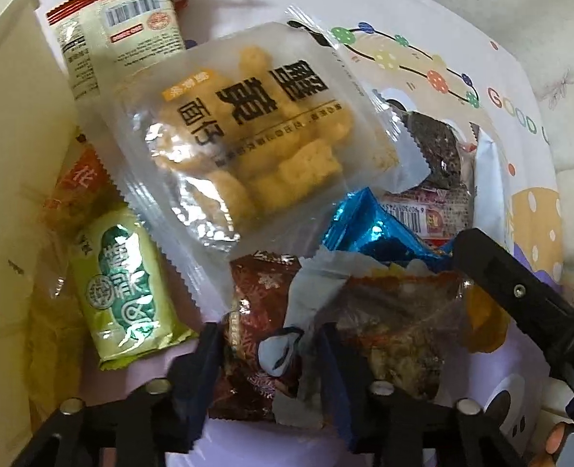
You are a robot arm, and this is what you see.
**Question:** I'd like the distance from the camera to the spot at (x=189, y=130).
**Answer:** The distance from the camera to the spot at (x=189, y=130) is 9.0 cm.

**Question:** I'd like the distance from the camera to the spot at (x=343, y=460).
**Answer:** The distance from the camera to the spot at (x=343, y=460) is 12.7 cm.

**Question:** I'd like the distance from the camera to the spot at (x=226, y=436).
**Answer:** The distance from the camera to the spot at (x=226, y=436) is 11.6 cm.

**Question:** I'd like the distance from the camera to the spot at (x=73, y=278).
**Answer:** The distance from the camera to the spot at (x=73, y=278) is 9.7 cm.

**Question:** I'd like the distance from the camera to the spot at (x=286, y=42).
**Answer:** The distance from the camera to the spot at (x=286, y=42) is 10.2 cm.

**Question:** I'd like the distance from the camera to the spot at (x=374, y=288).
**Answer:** The distance from the camera to the spot at (x=374, y=288) is 11.7 cm.

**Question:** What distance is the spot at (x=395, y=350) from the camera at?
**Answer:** The spot at (x=395, y=350) sits 11.4 cm from the camera.

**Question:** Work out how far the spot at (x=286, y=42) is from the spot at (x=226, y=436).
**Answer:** distance from the spot at (x=286, y=42) to the spot at (x=226, y=436) is roughly 17.8 cm

